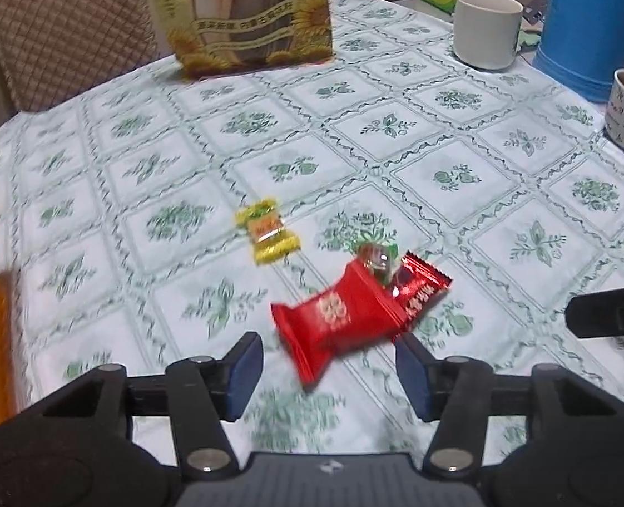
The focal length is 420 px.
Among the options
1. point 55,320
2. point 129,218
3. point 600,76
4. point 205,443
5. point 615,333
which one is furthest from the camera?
point 600,76

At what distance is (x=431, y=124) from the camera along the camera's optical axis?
1.188 feet

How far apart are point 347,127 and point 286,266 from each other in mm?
162

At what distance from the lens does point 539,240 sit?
26.6 cm

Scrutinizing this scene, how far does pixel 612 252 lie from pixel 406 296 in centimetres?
17.4

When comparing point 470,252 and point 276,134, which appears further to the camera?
point 276,134

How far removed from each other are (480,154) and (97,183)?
1.132ft

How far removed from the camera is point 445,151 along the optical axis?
334 mm

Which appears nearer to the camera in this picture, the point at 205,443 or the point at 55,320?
the point at 205,443

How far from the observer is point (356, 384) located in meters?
0.215

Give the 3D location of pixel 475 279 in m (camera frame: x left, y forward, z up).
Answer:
(-0.105, 0.252, -0.017)

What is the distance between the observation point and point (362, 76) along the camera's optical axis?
0.427 meters

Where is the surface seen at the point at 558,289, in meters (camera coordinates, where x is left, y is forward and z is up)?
(-0.163, 0.240, -0.025)

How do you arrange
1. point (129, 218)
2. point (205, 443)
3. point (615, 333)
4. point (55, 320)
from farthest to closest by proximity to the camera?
point (129, 218)
point (55, 320)
point (615, 333)
point (205, 443)

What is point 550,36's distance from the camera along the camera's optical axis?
396 mm

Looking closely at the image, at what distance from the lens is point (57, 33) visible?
0.797m

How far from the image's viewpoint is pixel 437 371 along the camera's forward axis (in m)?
0.101

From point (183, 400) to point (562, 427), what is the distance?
0.076 m

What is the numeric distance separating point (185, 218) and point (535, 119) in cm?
34.5

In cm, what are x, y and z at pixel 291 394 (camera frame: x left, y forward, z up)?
(1.1, 21.4, -7.6)

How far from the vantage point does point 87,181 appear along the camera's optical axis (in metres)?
0.347

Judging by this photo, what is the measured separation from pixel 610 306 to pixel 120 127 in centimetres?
46.3
